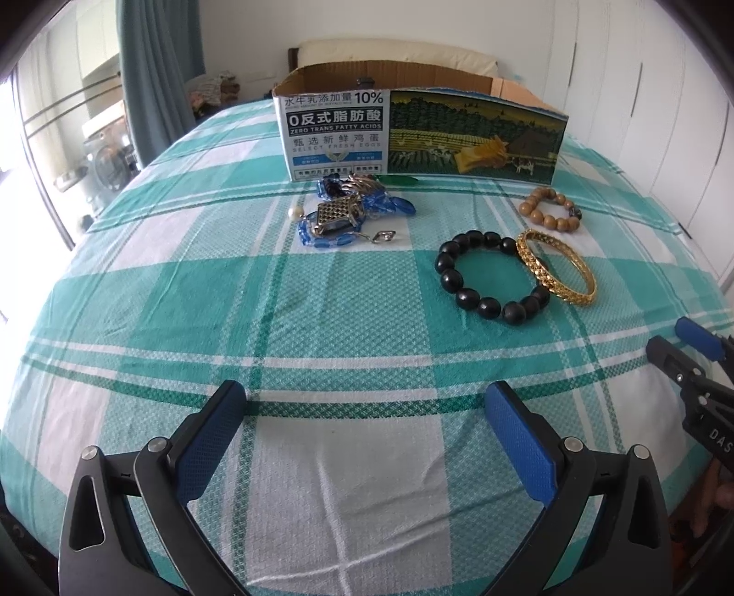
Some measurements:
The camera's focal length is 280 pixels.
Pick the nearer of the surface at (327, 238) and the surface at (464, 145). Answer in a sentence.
Comparing how far the surface at (327, 238) and the surface at (464, 145) are from the camera, the nearer is the surface at (327, 238).
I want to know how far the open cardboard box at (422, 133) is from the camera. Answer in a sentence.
In this image, the depth of the open cardboard box at (422, 133) is roughly 20.3 centimeters.
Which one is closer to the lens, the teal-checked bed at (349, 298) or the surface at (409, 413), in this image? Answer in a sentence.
Out of the teal-checked bed at (349, 298) and the surface at (409, 413), closest to the camera is the surface at (409, 413).
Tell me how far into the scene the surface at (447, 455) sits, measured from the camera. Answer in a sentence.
Judging by eye, the surface at (447, 455) is 9.6 centimeters from the camera.
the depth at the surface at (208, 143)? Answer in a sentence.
The camera is separated from the surface at (208, 143) by 34.3 centimeters.
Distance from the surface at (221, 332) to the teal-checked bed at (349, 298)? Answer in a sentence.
The straight-line distance between the teal-checked bed at (349, 298) and the surface at (221, 332) is 6.9 centimeters.
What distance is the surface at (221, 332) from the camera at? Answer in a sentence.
From the viewpoint of this photo, the surface at (221, 332) is 13.2 centimeters away.
